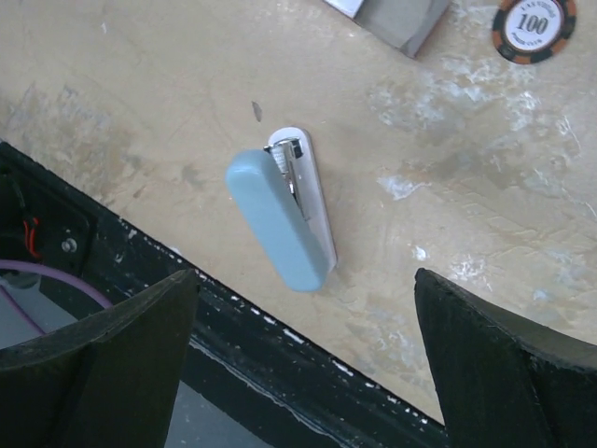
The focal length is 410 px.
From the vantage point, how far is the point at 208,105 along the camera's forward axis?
30.2 centimetres

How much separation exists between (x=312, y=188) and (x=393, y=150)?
5.9 centimetres

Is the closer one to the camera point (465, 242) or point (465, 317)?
point (465, 317)

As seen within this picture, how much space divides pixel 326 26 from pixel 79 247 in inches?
11.53

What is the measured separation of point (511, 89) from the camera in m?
0.226

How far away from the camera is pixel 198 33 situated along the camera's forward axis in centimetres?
29.1

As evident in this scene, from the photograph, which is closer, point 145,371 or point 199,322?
point 145,371

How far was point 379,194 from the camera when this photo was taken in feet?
0.886

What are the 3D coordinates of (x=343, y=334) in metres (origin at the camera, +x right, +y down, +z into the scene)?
(0.035, 0.084, 0.307)

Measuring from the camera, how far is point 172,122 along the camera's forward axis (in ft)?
1.043

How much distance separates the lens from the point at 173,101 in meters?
0.312

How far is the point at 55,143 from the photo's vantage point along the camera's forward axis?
1.219 ft

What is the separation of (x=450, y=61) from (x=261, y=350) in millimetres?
255

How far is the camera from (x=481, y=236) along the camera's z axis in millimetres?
252

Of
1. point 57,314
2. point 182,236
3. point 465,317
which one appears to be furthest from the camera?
point 57,314

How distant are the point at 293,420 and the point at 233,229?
168mm

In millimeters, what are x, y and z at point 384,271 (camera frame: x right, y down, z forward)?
(60, 33, 282)

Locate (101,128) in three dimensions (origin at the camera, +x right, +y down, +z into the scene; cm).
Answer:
(-16.7, -8.1, 34.6)

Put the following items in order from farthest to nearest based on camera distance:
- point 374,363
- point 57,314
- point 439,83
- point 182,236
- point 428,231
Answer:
point 57,314 → point 182,236 → point 374,363 → point 428,231 → point 439,83

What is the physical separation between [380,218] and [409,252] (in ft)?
0.099

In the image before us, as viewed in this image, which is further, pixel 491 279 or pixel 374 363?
pixel 374 363

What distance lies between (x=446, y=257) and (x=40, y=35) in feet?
1.226

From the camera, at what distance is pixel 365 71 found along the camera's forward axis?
0.254 meters
